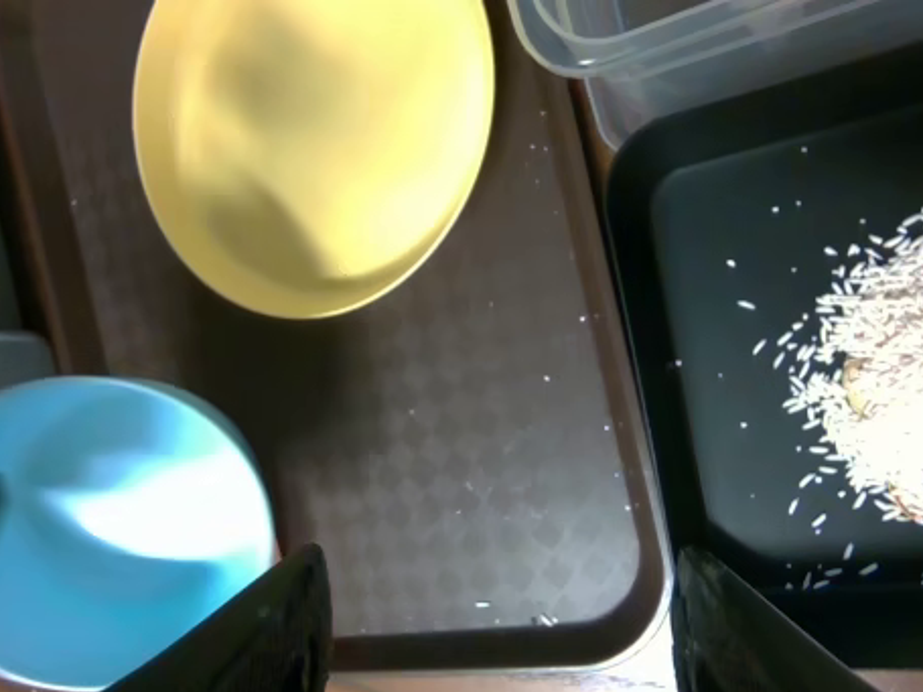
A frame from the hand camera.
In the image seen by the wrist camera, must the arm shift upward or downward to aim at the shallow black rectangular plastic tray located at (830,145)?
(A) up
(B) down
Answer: A
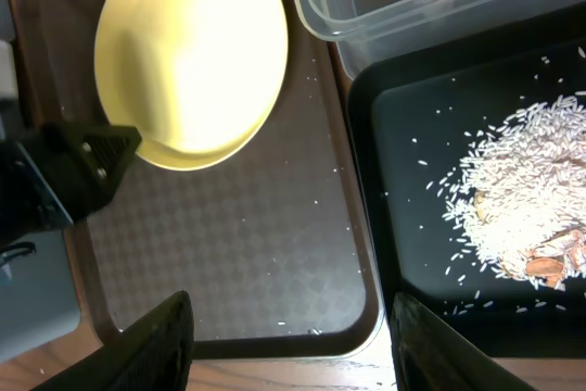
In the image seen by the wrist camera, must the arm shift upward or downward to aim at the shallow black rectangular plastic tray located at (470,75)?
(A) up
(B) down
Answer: A
